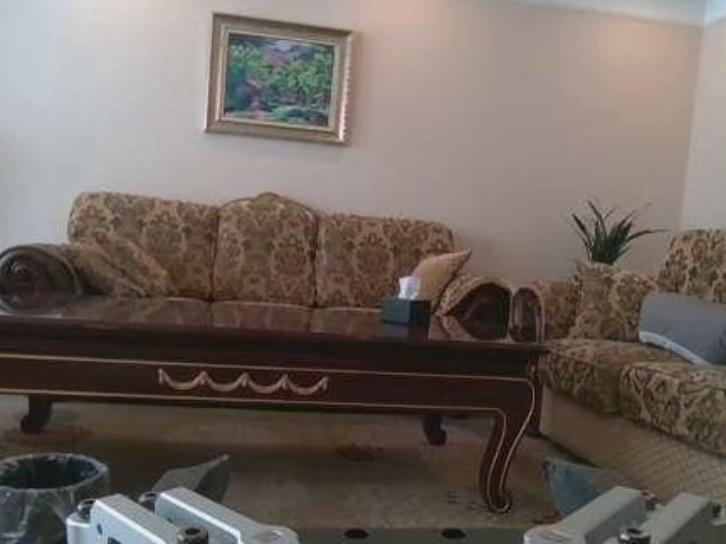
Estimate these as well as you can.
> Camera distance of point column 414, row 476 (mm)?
I'd estimate 2165 millimeters.
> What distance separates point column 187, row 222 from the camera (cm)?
Approximately 345.5 centimeters.
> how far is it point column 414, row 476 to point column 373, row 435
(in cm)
Looks like 49.3 centimeters.
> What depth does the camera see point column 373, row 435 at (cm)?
Maybe 264.1 centimeters.
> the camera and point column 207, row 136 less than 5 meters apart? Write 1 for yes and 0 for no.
1
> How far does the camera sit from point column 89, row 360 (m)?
Maybe 1.691 meters.
